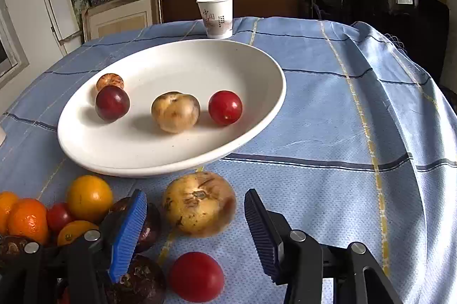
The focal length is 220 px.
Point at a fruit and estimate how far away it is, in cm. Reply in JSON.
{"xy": [176, 112], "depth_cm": 18.6}
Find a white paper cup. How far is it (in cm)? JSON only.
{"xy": [215, 10], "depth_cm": 36.2}
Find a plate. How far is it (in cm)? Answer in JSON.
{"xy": [127, 147], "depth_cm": 20.6}
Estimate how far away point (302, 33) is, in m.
0.384
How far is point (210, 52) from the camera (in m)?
0.304
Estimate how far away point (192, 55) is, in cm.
31.4
